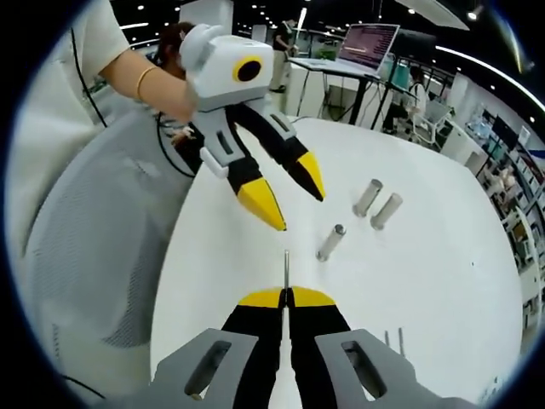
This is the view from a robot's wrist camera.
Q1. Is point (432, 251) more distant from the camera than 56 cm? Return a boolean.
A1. false

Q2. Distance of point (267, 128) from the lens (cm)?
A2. about 16.5 cm

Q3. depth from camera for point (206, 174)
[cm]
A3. about 29.3 cm

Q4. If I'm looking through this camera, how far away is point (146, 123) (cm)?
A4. about 19.1 cm

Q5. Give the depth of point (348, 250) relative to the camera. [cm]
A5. about 22.8 cm

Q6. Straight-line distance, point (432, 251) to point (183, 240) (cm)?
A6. about 40.2 cm

